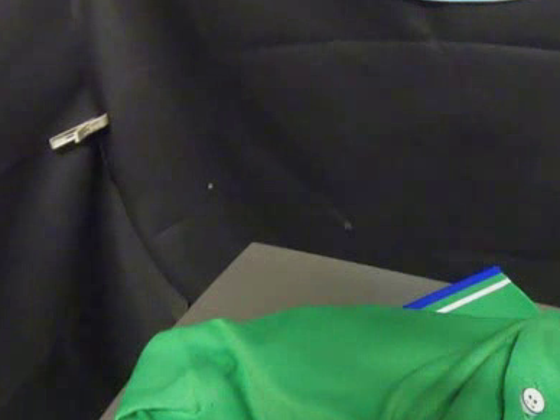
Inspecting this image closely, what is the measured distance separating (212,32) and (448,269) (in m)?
0.64

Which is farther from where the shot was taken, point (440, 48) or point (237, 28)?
point (237, 28)

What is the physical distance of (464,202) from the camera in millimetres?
682

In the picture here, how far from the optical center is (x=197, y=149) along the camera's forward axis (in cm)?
89.6

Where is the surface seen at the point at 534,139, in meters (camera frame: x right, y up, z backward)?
(0.332, 0.125, -0.565)

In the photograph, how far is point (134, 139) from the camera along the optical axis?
88.9 cm

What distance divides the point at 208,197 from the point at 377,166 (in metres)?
0.38

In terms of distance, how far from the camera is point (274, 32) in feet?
2.21

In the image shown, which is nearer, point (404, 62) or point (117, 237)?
point (404, 62)

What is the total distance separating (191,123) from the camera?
0.86 meters

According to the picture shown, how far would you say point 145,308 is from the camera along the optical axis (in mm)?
1016

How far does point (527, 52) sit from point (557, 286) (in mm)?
460

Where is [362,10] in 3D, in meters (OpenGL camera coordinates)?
(0.077, 0.320, -0.590)

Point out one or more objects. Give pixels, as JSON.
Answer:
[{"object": "small clip", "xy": [77, 132]}, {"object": "white button", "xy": [533, 400]}]

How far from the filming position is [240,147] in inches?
33.28

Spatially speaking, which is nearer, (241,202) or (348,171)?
(348,171)

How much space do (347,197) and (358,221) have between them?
5.7 cm

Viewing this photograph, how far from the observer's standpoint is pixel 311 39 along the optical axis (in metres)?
0.66
